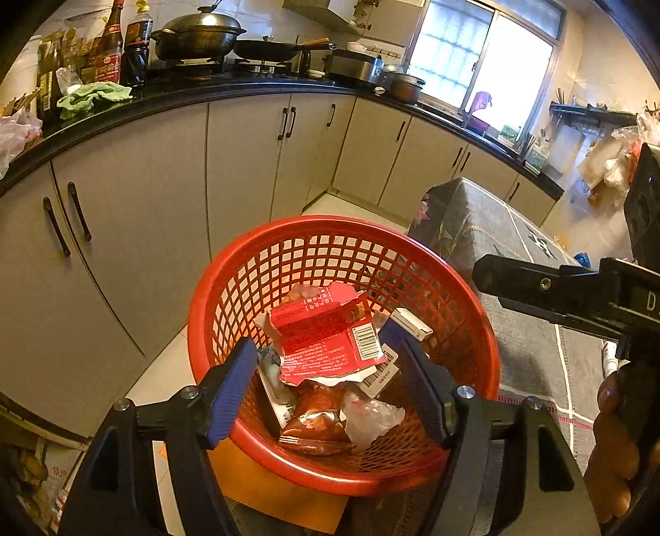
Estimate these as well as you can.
Prompt: Find the red basket and give the pixel.
Response: (247, 288)

Prompt: The brown packet — depth in cm? Number only.
Response: 14.4

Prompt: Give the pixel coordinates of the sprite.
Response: sprite not visible

Prompt: Point to a torn red box.
Response: (325, 342)

